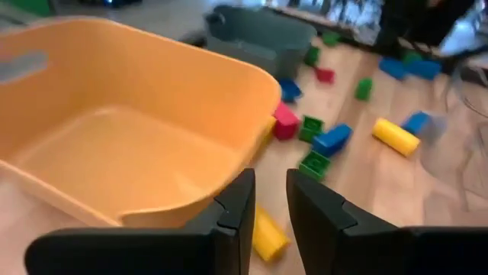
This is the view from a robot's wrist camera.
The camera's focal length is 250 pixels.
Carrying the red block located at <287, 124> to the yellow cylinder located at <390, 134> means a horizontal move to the right in the frame.
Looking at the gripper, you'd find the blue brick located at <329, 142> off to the right in this shot.
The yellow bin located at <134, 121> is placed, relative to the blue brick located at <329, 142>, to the left in this shot.
